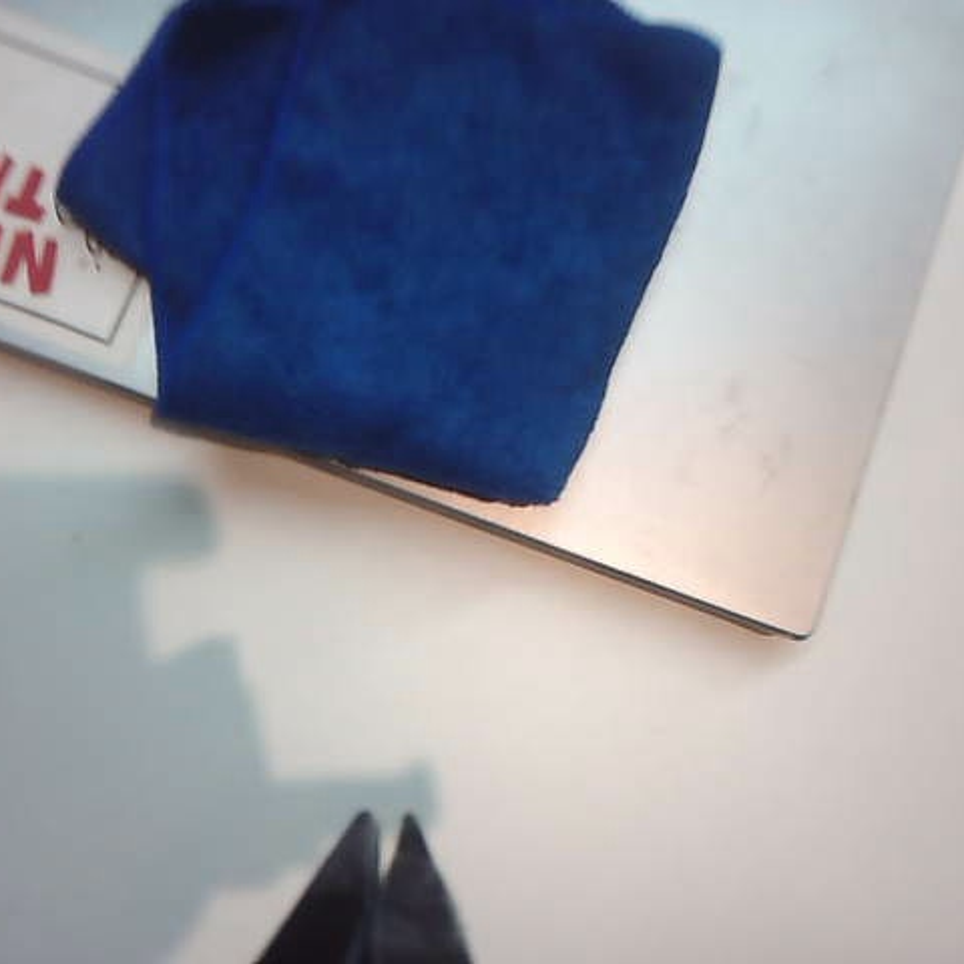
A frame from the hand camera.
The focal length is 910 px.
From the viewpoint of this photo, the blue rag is 27.0 cm away.
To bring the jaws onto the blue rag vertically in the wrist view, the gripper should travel 1.9 cm up.
